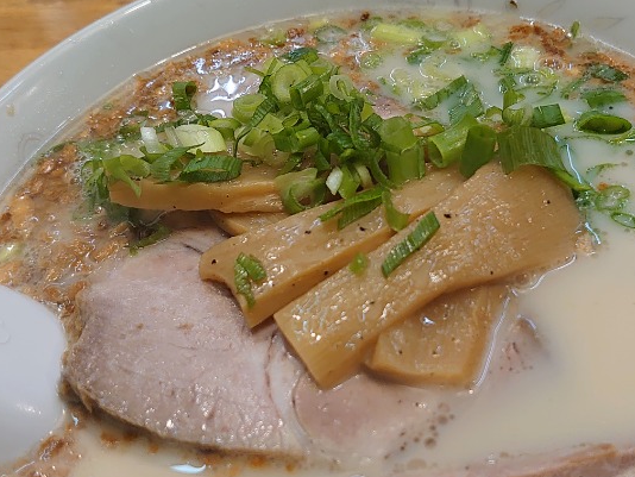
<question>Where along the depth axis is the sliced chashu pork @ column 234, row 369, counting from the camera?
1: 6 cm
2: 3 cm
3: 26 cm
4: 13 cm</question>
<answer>3: 26 cm</answer>
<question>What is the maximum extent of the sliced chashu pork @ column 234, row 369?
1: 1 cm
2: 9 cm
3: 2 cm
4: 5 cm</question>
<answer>2: 9 cm</answer>
